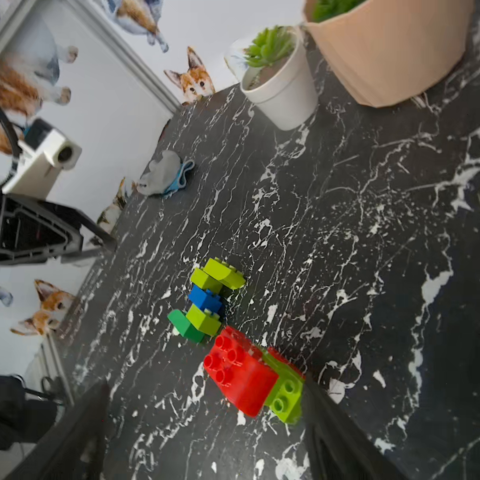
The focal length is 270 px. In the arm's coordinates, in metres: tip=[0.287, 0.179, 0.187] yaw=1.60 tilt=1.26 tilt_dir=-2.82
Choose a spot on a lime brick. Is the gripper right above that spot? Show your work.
Lime brick: at (283, 395)
Where the gripper would land: (369, 441)
Error right in the image ≈ -0.040 m
Error up in the image ≈ 0.027 m
Image right, in the arm's axes = (cos(yaw), sin(yaw)) = (cos(1.60), sin(1.60)) = (-0.029, 1.000)
Image up, in the arm's axes = (-sin(yaw), cos(yaw)) = (-1.000, -0.029)
Move = error right * image right + error up * image up = -0.040 * (-0.029, 1.000) + 0.027 * (-1.000, -0.029) = (-0.026, -0.041) m
Target = tip + move = (0.287, 0.179) + (-0.026, -0.041) = (0.261, 0.138) m
Length of the move = sqrt((-0.026)^2 + (-0.041)^2) = 0.049 m
Lined up (within 0.02 m)? 0.049 >= 0.02, so no
